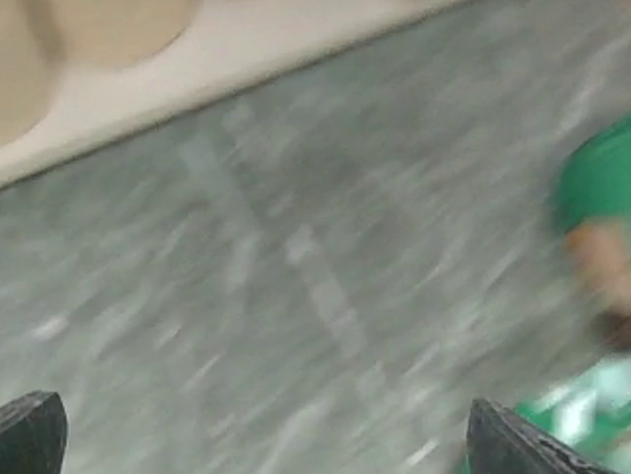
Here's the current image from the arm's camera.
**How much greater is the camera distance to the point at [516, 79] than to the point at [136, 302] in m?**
0.092 m

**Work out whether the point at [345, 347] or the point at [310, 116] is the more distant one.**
the point at [310, 116]

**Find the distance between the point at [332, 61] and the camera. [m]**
0.614 m

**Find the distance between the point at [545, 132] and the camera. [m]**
0.589 m

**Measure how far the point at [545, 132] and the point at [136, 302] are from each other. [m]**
0.326 m

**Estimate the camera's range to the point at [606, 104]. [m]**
0.602 m

